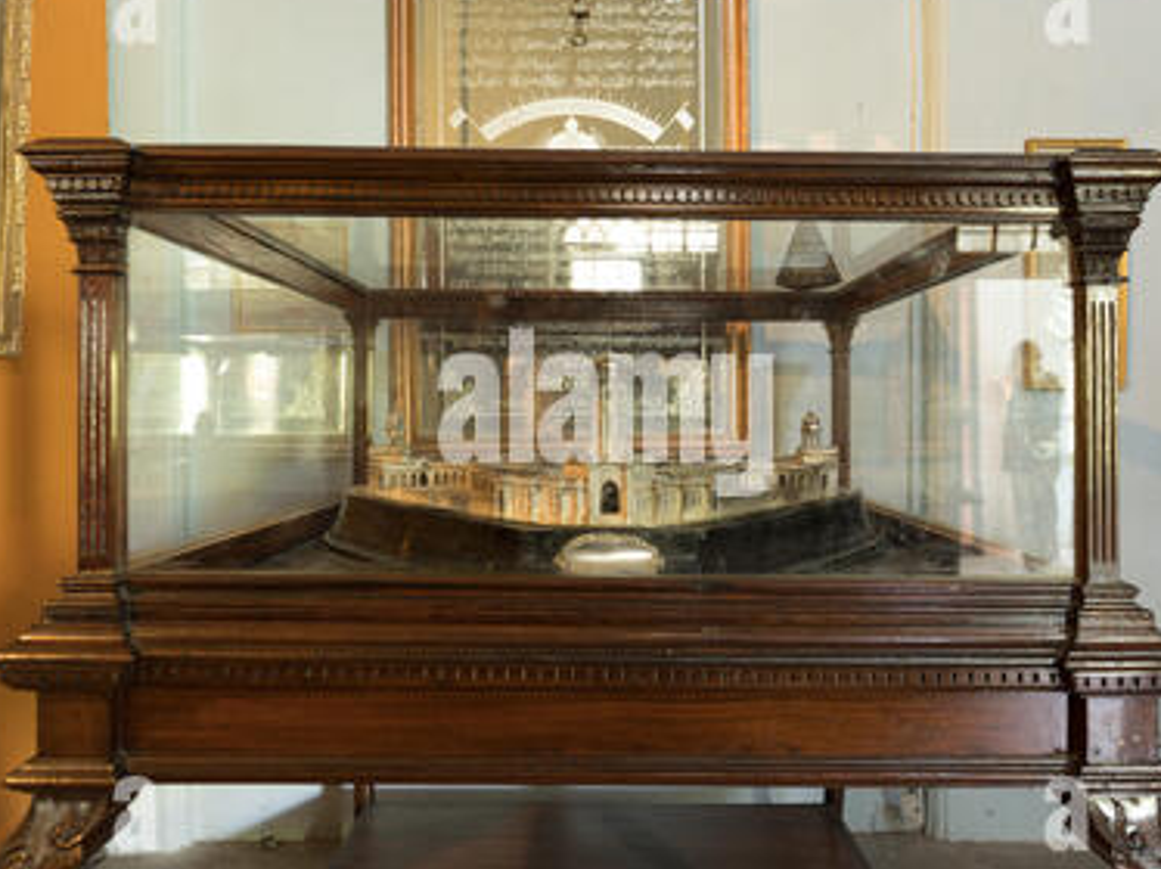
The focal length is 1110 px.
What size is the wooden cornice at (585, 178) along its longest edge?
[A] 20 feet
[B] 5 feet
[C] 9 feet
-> B
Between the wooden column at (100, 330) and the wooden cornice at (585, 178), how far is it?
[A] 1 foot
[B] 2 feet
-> B
